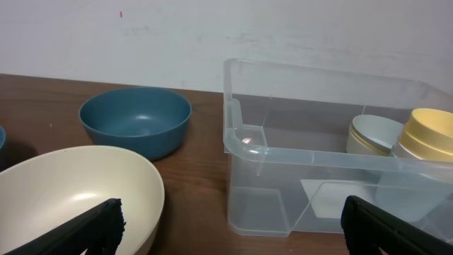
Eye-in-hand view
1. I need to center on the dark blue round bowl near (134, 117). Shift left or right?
left
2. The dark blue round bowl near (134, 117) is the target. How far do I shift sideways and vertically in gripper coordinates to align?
left by 7.0 in; down by 4.0 in
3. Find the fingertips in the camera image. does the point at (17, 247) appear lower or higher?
lower
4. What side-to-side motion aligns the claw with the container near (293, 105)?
right by 5.1 in
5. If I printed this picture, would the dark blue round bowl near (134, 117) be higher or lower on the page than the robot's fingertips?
higher
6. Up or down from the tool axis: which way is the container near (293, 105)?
down
